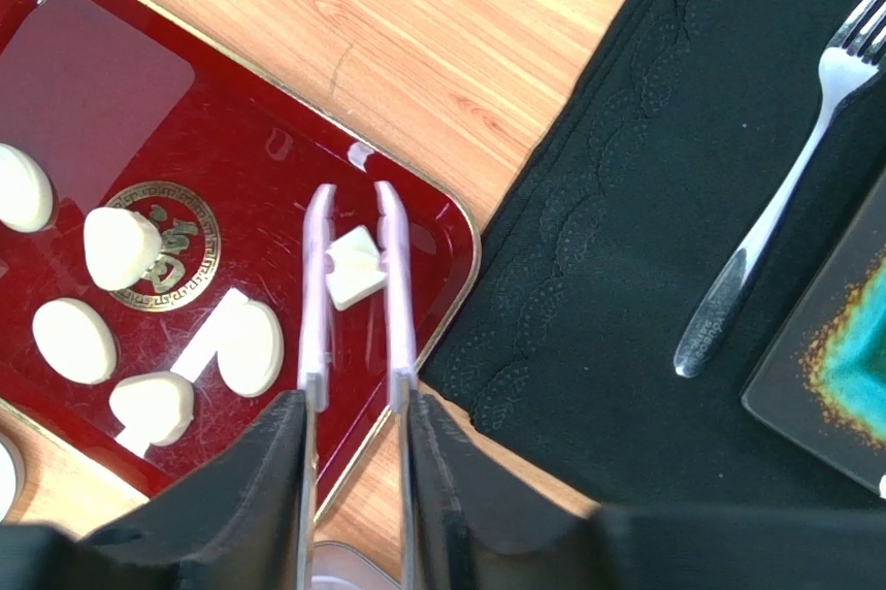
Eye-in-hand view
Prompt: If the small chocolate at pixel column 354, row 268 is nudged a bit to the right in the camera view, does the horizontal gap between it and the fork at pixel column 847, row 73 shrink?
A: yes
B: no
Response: A

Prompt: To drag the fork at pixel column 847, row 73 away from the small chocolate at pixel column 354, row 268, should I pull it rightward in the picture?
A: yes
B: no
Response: A

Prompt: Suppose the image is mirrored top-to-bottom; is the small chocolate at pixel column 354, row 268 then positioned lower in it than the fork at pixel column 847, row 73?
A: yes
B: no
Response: B

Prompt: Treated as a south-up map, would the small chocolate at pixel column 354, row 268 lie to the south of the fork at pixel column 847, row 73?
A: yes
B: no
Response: B

